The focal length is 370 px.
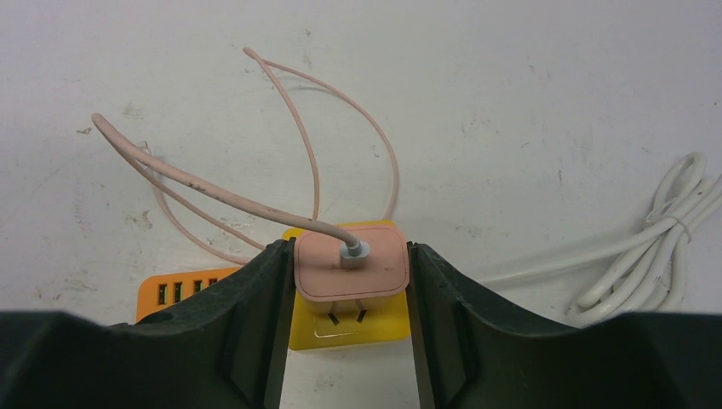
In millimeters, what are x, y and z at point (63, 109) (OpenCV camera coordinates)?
(-246, -79, 305)

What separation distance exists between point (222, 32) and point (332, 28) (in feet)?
0.332

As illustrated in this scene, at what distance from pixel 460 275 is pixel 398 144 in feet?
0.698

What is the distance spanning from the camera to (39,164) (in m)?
0.288

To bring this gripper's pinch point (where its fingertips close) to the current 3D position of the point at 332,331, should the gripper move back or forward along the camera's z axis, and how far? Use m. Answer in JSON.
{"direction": "forward", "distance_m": 0.020}

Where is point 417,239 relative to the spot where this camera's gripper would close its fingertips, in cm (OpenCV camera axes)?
(4.8, 0.9, 12.9)

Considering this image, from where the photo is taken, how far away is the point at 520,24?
0.355m

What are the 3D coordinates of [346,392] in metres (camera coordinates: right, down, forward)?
(-0.008, 0.124, 0.242)

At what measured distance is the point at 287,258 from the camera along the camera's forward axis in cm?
12.8

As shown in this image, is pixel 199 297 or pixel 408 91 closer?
pixel 199 297

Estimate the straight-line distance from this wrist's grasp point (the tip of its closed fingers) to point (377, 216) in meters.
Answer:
0.136

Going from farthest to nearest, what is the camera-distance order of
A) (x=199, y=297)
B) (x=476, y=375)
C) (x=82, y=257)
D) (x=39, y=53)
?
1. (x=39, y=53)
2. (x=82, y=257)
3. (x=199, y=297)
4. (x=476, y=375)

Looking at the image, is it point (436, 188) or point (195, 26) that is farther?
point (195, 26)

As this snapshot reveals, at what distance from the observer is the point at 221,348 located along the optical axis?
6.8 cm

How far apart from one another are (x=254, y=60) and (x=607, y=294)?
0.344 metres

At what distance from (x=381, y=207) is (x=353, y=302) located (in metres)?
0.151

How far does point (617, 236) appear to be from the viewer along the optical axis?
286 millimetres

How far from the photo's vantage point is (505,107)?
1.055 feet

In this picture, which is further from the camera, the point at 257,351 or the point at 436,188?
the point at 436,188

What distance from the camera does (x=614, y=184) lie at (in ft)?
0.985

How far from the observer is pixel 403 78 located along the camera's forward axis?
32.8 centimetres

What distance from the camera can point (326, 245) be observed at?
0.138 m

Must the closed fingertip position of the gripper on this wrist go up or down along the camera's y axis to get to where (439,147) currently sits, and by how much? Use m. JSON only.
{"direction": "up", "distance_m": 0.065}

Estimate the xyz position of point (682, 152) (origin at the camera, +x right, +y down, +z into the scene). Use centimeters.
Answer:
(27.8, -4.4, 31.3)

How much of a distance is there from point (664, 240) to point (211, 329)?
0.345 meters

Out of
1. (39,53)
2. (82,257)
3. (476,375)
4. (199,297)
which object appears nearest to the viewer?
(476,375)

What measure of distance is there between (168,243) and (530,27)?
0.376m
